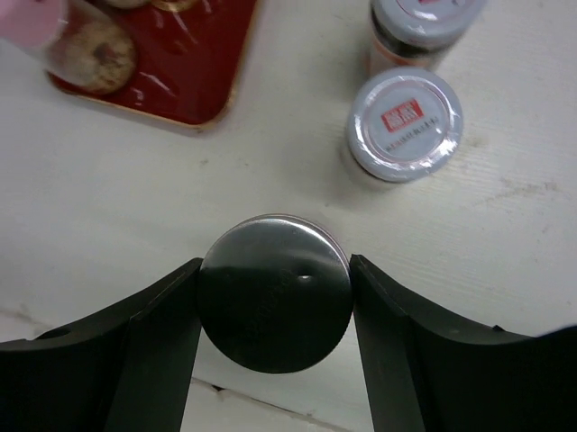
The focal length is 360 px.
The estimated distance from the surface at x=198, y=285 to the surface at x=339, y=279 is 0.051 meters.
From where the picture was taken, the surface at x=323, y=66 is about 0.288 meters away.
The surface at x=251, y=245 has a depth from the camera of 0.126 meters.
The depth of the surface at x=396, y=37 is 0.200 meters.
